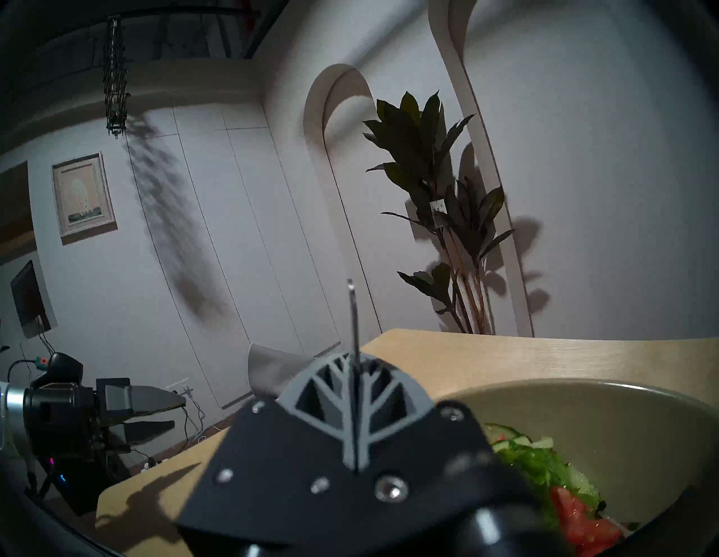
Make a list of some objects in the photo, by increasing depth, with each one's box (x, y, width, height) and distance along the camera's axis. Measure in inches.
- cucumber slice: [566, 464, 35, 48], 6.1 in
- green potted plant: [364, 92, 149, 242], 50.8 in
- gray chair: [248, 343, 66, 55], 84.5 in

